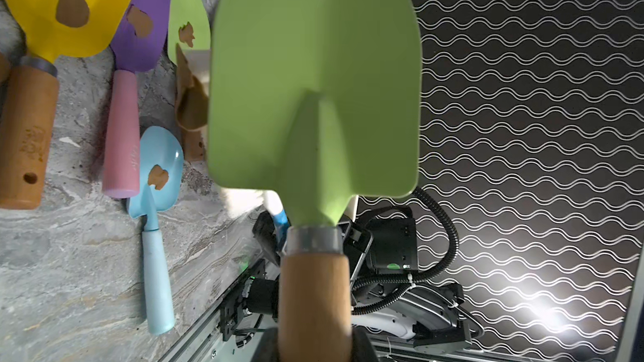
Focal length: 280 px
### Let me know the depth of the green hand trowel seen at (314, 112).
9.6 cm

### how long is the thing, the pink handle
10.3 cm

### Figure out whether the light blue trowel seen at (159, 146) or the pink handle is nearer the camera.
The pink handle

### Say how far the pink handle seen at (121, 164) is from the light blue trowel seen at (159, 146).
7.2 cm

